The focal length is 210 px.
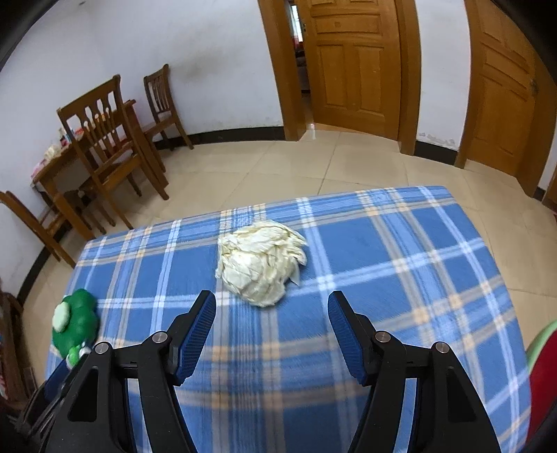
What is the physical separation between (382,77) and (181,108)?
172.7cm

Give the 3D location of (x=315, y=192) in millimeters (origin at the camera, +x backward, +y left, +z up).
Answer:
(-1108, -223, 239)

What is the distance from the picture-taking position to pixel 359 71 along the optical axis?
3.773 feet

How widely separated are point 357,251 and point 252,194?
1072 millimetres

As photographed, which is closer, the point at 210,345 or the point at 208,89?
the point at 210,345

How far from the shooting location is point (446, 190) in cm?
20.5

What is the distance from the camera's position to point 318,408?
0.103 metres

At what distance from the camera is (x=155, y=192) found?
1.475 meters

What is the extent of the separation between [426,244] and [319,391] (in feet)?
0.514

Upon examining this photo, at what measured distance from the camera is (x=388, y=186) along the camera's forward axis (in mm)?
1050

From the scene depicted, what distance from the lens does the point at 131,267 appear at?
0.215 m

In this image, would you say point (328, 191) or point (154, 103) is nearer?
point (328, 191)

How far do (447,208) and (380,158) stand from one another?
126.3cm

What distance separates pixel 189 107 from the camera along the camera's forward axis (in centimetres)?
158.0

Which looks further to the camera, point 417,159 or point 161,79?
point 161,79

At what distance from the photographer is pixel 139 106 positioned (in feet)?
5.429

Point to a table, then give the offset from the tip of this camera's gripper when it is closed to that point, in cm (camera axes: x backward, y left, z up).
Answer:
[383, 244], offset (-4.6, -9.8, 3.1)

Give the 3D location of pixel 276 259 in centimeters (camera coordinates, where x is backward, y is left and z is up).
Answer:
(-14.7, -0.2, -1.4)
